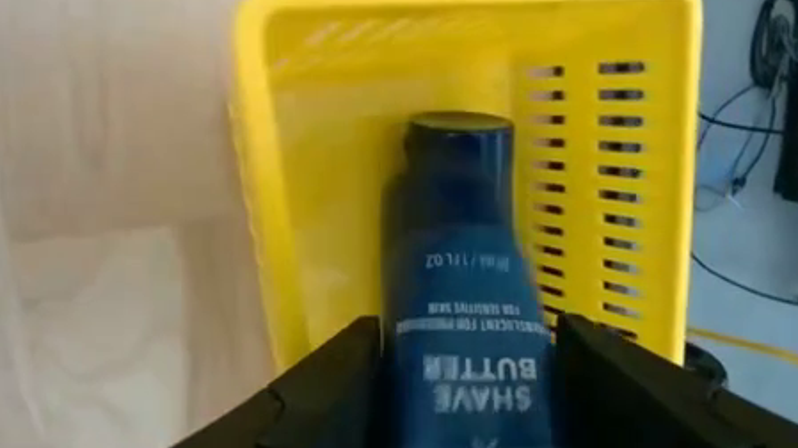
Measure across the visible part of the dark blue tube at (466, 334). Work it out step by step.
Physical size ≈ 2.6 cm
Opposite edges: (384, 334), (548, 334)
Size in pixels = 548 - 384 = 164 px
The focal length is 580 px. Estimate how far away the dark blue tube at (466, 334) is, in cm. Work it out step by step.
Distance = focal length · physical size / size in pixels = 580 · 2.6 / 164 = 9.2 cm
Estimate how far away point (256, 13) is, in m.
0.088
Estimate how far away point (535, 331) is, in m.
0.092
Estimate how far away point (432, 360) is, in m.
0.087
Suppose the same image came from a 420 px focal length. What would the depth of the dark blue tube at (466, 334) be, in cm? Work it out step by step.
Distance = focal length · physical size / size in pixels = 420 · 2.6 / 164 = 6.7 cm
